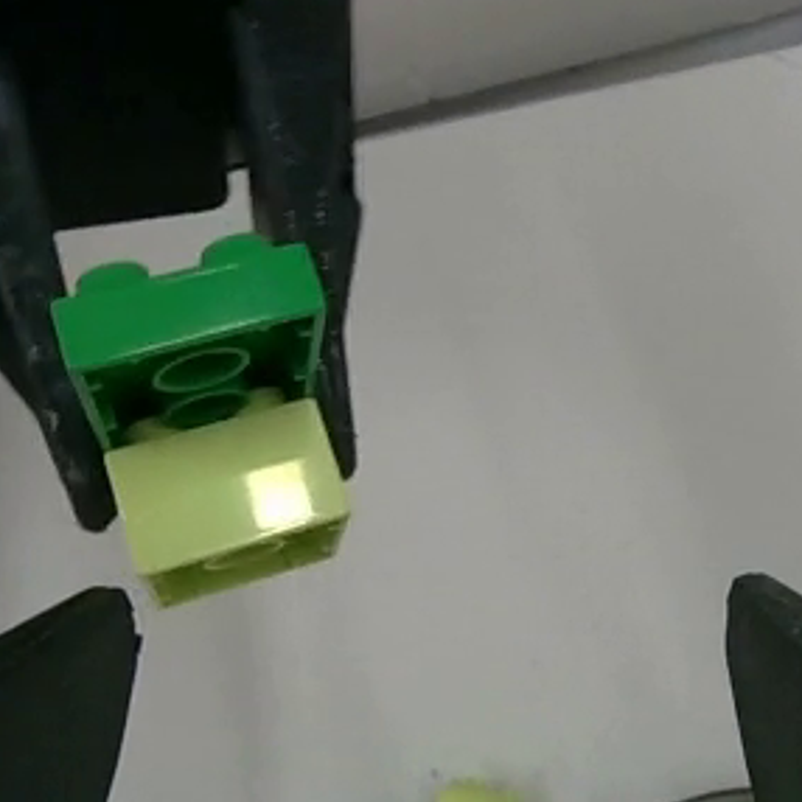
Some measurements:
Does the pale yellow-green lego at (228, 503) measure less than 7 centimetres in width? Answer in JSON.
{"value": true}
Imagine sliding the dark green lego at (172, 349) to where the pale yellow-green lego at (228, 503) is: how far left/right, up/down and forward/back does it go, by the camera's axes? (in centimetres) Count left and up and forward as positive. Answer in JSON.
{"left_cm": -0.2, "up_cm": -2.0, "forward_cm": 2.4}
